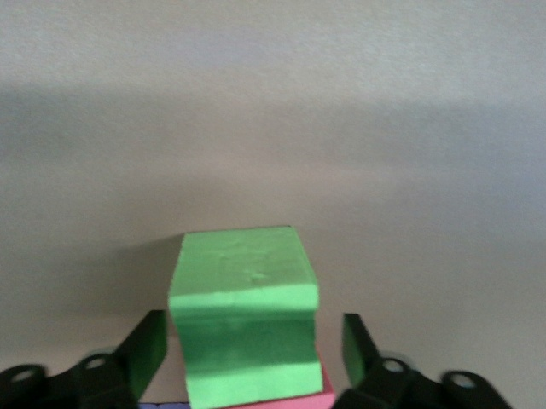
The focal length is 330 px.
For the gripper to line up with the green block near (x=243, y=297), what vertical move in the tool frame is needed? Up by 3.3cm
